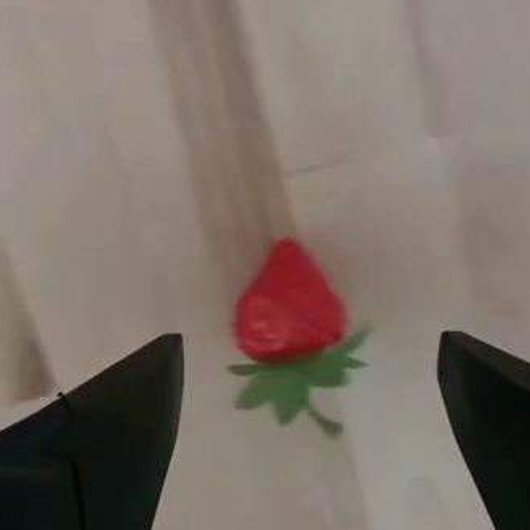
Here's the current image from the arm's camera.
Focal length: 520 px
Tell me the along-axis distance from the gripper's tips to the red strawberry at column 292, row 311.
2.6 cm
